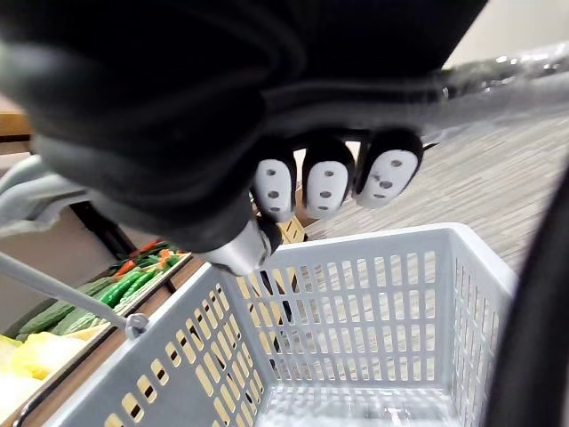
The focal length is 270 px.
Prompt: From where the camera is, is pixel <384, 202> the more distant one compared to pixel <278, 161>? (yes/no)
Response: yes

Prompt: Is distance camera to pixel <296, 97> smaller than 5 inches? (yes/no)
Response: yes

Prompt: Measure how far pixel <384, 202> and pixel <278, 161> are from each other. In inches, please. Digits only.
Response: 1.8

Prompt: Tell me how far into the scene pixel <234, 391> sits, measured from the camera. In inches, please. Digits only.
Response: 11.2

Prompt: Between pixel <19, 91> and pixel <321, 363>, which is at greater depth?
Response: pixel <321, 363>

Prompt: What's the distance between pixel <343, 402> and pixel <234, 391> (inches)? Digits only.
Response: 4.9

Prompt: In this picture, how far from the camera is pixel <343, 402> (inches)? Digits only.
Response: 12.0

